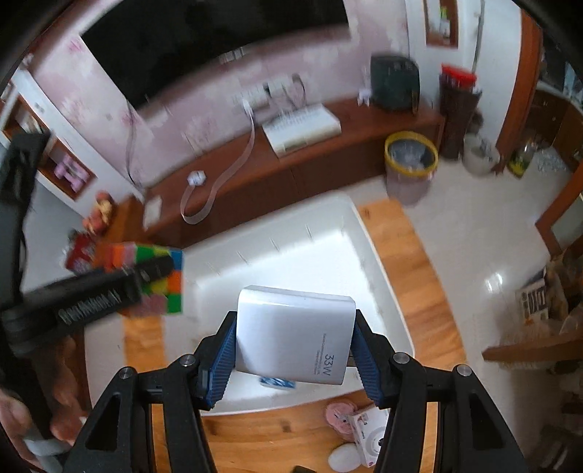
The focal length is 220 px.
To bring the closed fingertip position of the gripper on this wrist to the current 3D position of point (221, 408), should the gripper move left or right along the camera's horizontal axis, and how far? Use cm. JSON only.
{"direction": "left", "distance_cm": 9.5}

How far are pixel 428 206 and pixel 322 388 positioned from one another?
1067 mm

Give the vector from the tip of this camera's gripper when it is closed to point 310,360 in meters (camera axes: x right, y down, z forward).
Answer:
(0.006, 0.009, -0.038)

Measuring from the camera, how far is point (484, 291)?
751mm

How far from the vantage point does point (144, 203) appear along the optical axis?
1.03m

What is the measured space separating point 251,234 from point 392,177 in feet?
2.72

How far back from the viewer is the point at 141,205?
100.7 centimetres

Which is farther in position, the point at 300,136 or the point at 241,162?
the point at 241,162

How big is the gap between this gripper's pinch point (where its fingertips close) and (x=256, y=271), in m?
0.24

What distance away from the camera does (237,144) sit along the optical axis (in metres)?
0.98

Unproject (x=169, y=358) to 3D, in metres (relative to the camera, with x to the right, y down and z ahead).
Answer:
(-0.167, 0.137, 0.245)

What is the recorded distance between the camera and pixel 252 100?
2.868 ft

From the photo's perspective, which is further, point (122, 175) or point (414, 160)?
point (122, 175)

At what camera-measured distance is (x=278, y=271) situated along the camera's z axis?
13.68 inches

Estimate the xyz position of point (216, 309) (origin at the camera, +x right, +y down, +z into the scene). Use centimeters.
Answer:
(-12.9, 8.6, 34.8)

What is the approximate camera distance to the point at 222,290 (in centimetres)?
35.8

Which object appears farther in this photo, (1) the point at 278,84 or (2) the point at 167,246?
(2) the point at 167,246

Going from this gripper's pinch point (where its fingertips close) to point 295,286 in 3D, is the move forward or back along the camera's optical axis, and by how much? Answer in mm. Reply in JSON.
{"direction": "forward", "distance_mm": 202}

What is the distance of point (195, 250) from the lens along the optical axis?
30.6 cm

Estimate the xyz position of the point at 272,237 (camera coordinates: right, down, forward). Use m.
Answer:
(-0.033, -0.029, 0.324)

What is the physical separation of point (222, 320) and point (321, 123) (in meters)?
0.87

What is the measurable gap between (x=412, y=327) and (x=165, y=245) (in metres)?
1.19

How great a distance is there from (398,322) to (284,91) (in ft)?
3.65

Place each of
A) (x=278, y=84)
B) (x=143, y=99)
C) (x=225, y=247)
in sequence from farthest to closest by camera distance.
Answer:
(x=278, y=84) > (x=143, y=99) > (x=225, y=247)

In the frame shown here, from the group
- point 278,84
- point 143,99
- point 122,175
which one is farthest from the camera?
point 122,175

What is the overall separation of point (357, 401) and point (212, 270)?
11.78 inches

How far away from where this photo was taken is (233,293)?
1.152 ft
